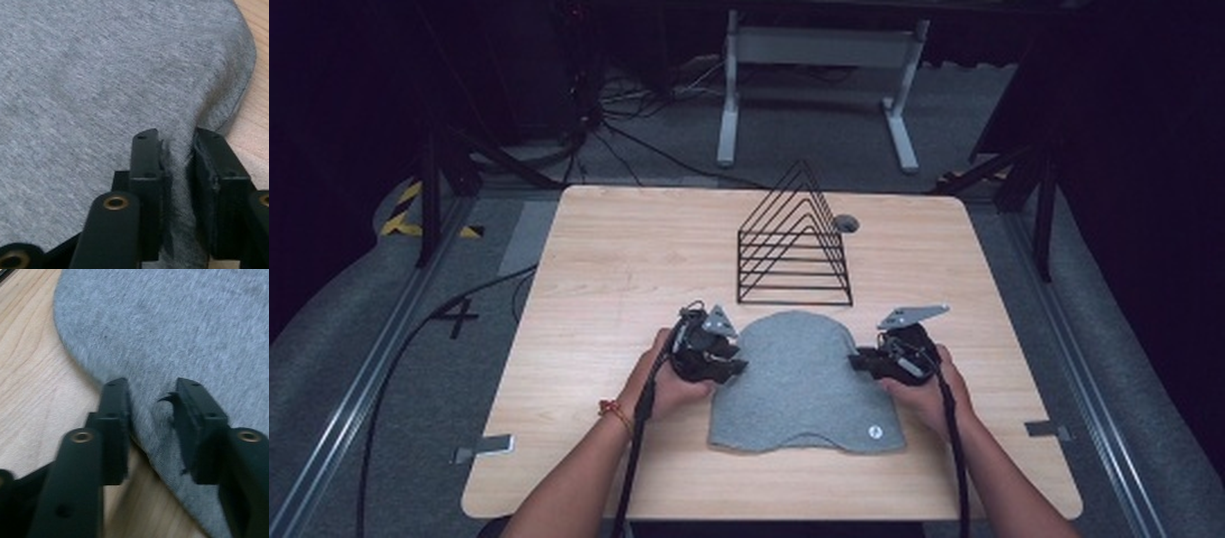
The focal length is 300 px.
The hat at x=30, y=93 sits twelve centimetres from the camera.
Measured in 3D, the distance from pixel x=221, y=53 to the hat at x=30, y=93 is seven centimetres.
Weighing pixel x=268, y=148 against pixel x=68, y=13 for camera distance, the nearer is pixel x=268, y=148.
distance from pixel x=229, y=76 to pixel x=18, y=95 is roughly eight centimetres
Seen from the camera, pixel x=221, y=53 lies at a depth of ten centimetres.
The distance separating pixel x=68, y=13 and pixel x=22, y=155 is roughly seven centimetres.
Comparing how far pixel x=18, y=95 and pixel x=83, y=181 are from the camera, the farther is pixel x=18, y=95.
